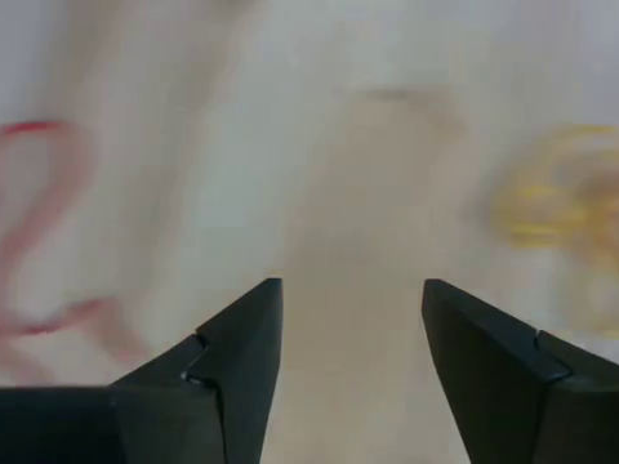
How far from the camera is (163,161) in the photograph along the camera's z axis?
15.8 centimetres

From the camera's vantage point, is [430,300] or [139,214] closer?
[430,300]

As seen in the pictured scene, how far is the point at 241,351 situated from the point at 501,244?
119mm

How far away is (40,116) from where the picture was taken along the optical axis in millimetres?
160

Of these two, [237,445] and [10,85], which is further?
[10,85]

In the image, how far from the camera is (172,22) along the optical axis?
16.2cm

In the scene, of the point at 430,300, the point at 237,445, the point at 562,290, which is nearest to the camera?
the point at 237,445

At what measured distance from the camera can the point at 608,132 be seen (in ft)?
0.51

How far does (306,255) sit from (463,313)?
0.08m

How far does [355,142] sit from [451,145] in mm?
36

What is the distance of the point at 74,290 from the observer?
0.15m

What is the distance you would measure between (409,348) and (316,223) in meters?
0.06

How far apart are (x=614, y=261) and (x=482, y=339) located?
111 mm

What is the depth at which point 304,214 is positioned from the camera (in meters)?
0.16

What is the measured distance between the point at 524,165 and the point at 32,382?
0.20 metres

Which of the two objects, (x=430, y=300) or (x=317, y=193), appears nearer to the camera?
(x=430, y=300)

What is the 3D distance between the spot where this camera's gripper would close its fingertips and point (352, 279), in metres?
0.04

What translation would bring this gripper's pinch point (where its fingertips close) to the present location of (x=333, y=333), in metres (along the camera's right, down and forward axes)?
(-0.006, 0.018, 0.043)

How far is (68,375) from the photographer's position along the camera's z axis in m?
0.15

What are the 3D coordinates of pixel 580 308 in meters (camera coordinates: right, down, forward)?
(0.100, 0.028, 0.151)

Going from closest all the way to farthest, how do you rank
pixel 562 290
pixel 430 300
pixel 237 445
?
pixel 237 445 < pixel 430 300 < pixel 562 290

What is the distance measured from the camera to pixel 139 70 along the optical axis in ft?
0.53

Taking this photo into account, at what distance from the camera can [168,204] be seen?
0.514 feet

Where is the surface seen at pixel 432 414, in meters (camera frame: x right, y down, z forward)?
(0.044, 0.065, 0.149)

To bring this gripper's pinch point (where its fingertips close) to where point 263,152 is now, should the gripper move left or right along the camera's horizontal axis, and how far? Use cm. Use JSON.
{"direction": "left", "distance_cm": 3.1}

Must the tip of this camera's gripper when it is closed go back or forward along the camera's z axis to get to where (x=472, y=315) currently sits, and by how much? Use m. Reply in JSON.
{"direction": "back", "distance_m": 0.024}

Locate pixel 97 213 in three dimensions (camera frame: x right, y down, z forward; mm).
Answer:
(-78, -7, 157)
